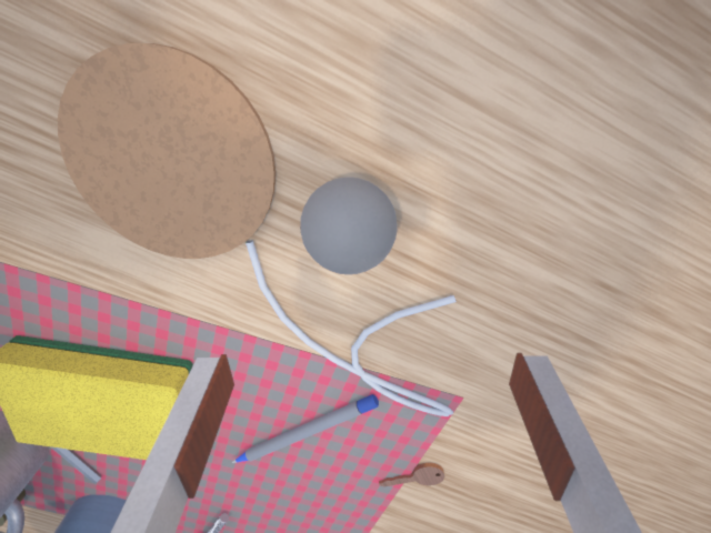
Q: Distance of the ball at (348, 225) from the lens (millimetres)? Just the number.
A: 156
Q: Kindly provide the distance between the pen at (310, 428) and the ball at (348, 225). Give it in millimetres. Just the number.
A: 169
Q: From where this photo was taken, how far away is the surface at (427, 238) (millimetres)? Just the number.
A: 201
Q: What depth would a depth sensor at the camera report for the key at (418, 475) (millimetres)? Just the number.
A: 293
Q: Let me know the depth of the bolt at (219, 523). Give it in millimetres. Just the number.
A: 331
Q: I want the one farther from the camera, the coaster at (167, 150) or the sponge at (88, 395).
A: sponge
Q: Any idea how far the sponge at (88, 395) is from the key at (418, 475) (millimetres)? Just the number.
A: 225
